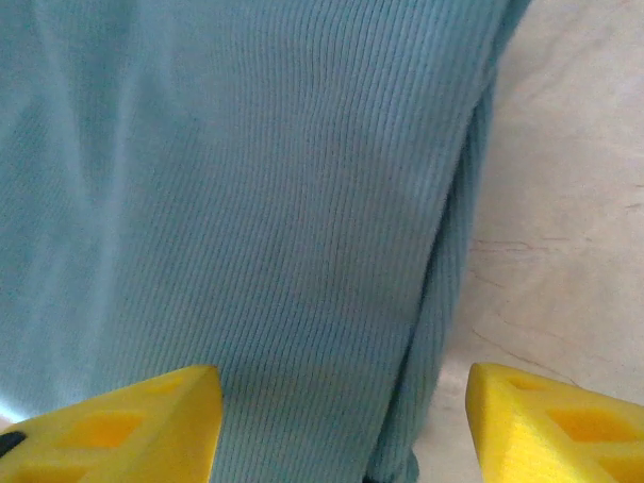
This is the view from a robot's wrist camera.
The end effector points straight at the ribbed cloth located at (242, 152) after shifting 1.0 inches to the left and 1.7 inches up.
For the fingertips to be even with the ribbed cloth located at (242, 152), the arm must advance 1.4 inches.
